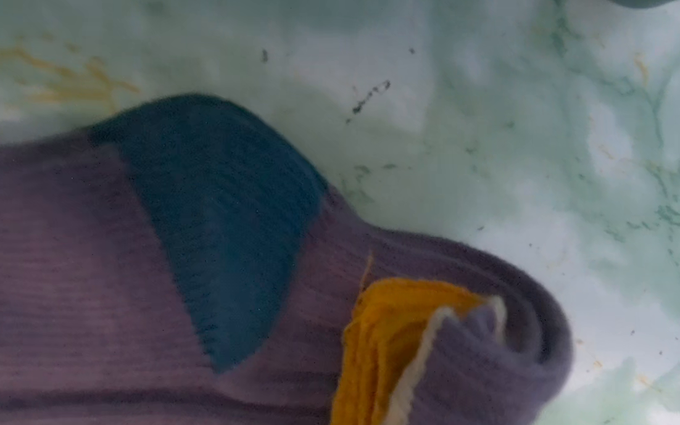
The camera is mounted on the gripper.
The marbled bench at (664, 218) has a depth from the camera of 5.1 inches.
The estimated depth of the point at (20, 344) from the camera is 3.4 inches.
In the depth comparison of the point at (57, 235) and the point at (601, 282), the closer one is the point at (57, 235).
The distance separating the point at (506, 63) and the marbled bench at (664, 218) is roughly 3.1 inches.
